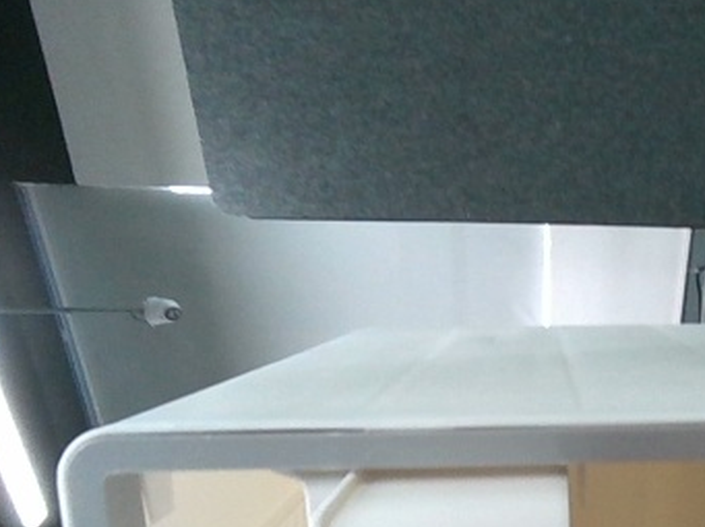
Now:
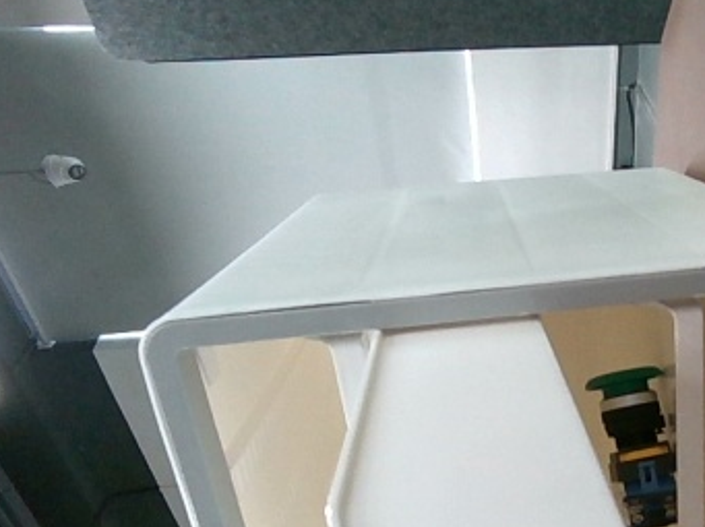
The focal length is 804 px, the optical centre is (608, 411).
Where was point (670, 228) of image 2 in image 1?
out of view
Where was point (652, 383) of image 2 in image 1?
out of view
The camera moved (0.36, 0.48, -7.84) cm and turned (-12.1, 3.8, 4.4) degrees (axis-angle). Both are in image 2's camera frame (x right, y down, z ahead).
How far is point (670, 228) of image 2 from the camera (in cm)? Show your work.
Match in image 1: out of view, so can't triangulate
Depth: about 39.0 cm
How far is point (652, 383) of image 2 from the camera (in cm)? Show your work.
Match in image 1: out of view, so can't triangulate
Depth: about 39.1 cm
